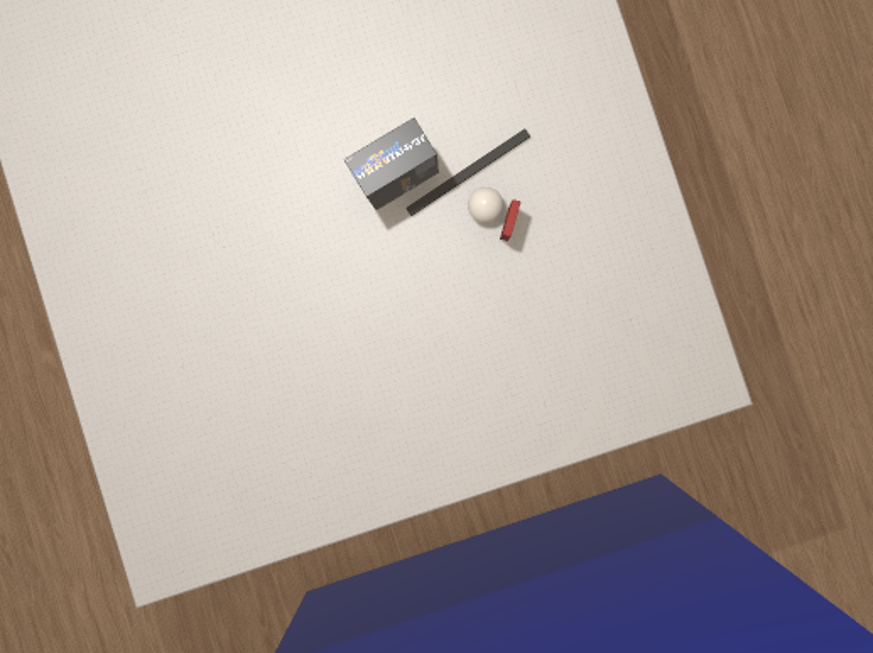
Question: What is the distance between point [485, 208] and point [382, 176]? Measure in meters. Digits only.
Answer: 0.128

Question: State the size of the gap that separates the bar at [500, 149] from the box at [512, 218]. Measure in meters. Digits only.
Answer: 0.052

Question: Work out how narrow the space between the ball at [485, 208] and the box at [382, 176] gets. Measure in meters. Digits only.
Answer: 0.045

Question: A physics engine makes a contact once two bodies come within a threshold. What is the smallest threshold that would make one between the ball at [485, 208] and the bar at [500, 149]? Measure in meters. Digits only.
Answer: 0.020

